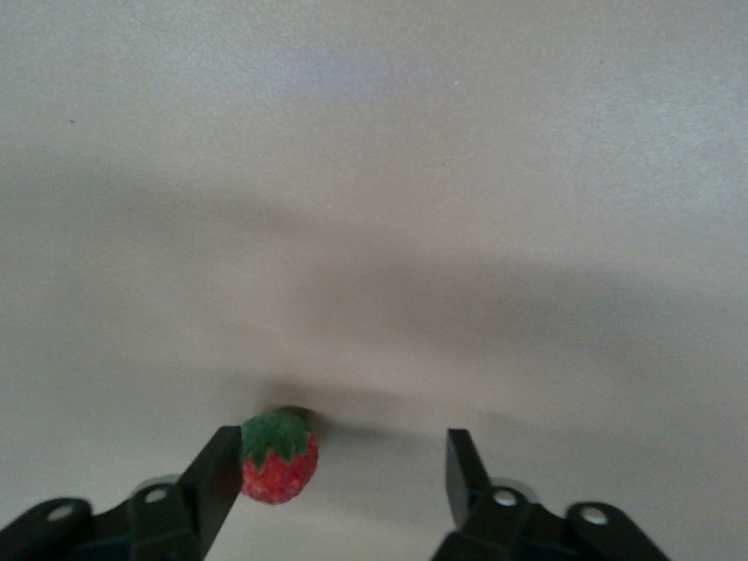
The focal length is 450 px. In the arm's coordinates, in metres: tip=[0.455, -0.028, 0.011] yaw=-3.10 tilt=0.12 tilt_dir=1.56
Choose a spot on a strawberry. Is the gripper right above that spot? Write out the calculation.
Strawberry: at (278, 443)
Where the gripper would land: (349, 422)
Gap right in the image: about -0.024 m
Gap up in the image: about 0.003 m
Image right, in the arm's axes = (cos(yaw), sin(yaw)) = (cos(-3.10), sin(-3.10)) = (-0.999, -0.042)
Image up, in the arm's axes = (-sin(yaw), cos(yaw)) = (0.042, -0.999)
Move = gap right * image right + gap up * image up = -0.024 * (-0.999, -0.042) + 0.003 * (0.042, -0.999) = (0.024, -0.002) m
Goal = tip + move = (0.455, -0.028) + (0.024, -0.002) = (0.479, -0.030) m
Distance to move = sqrt(0.024^2 + (-0.002)^2) = 0.024 m
Lined up (within 0.02 m)? 0.024 >= 0.02, so no
